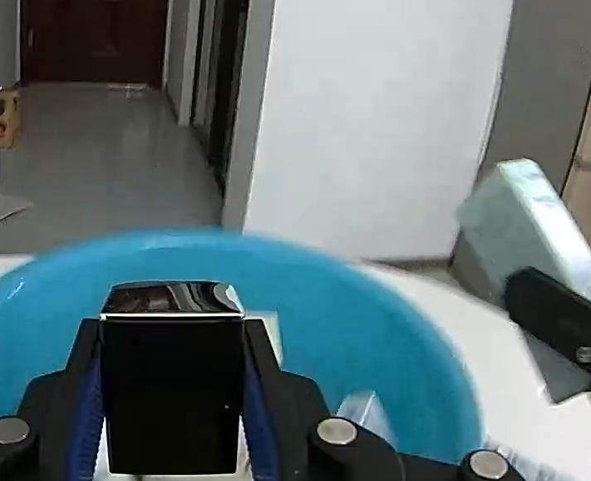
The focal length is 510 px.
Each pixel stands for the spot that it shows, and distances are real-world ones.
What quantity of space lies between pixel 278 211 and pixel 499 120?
927 mm

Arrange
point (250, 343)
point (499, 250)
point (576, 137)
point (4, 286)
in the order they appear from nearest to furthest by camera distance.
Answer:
point (250, 343)
point (499, 250)
point (4, 286)
point (576, 137)

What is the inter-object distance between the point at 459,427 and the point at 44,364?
292mm

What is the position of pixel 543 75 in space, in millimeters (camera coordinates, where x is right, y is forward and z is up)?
(900, 1581, 539)

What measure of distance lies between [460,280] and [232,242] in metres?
1.824

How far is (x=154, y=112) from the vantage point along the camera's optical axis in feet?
11.412

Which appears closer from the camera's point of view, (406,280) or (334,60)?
(406,280)

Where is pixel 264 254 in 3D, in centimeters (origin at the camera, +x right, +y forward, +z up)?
(-2.6, 43.3, -1.2)

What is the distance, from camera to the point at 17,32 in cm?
328.7

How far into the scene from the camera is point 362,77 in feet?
5.361

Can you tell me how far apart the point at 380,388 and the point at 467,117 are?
167.2 cm

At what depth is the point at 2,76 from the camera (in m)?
2.987

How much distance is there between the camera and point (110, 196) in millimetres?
2284

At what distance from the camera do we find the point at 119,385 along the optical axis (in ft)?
0.333

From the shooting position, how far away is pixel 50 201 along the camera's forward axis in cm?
211.6

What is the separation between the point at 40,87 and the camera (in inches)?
143.41

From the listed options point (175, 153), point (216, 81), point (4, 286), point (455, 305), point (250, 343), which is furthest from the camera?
point (175, 153)

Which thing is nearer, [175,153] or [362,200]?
[362,200]

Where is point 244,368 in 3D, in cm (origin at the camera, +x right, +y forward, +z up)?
(-1.0, 10.7, -2.7)

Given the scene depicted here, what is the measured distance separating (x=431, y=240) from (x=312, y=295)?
5.762 feet

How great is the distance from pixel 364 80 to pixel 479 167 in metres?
0.654

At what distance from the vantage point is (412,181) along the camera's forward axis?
1.909 m
